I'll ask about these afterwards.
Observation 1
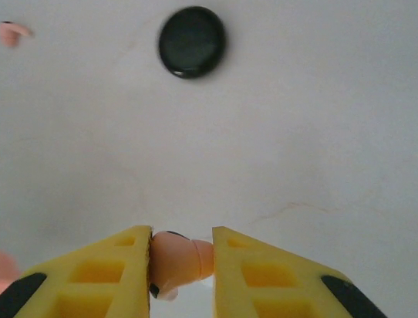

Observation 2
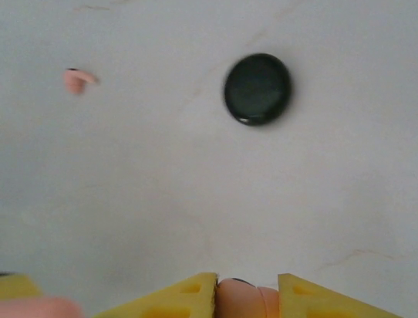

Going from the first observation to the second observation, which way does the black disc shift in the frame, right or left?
right
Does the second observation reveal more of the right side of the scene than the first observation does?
no
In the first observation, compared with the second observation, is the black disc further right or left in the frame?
left
